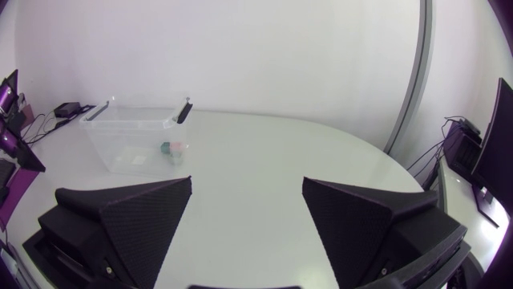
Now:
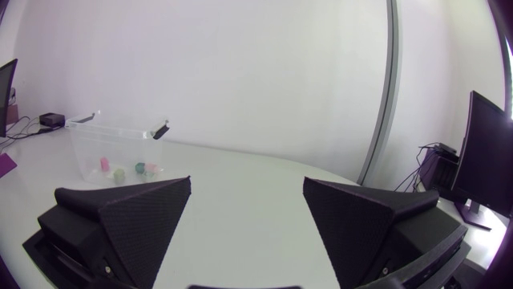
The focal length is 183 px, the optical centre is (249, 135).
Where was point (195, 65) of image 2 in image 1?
[211, 30]
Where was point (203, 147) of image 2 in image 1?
[229, 113]
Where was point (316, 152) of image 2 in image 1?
[344, 115]
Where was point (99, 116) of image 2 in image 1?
[114, 102]
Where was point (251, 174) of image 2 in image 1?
[280, 143]
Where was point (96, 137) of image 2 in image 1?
[115, 132]
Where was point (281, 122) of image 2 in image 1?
[309, 84]
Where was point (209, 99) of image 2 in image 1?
[230, 64]
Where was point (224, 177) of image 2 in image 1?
[252, 147]
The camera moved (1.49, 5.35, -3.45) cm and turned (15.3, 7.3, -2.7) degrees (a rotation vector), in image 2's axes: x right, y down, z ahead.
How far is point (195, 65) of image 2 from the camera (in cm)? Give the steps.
Same point in image 1: (211, 30)
Lens distortion: too large to triangulate
Depth ~ 71.3 cm
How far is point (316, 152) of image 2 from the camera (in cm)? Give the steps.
Same point in image 1: (344, 115)
Lens distortion: too large to triangulate
Depth ~ 84.5 cm
